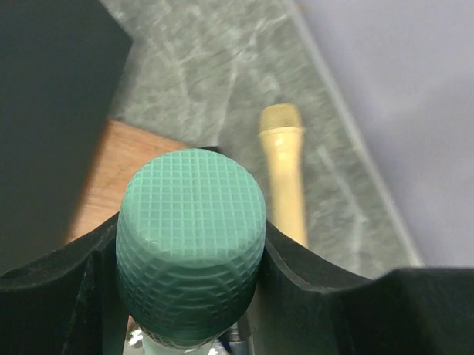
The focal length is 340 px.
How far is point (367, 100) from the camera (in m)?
0.407
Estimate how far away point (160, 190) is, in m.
0.083
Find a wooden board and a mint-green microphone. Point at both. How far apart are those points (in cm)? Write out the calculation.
Wooden board: at (130, 147), depth ≈ 38.2 cm
Mint-green microphone: at (191, 219), depth ≈ 7.8 cm
Offset across the image ≈ 8.8 cm
Depth offset = 38.2 - 7.8 = 30.4 cm
Distance = √(offset across the image² + depth offset²) = √(8.8² + 30.4²) = 31.6 cm
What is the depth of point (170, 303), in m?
0.081
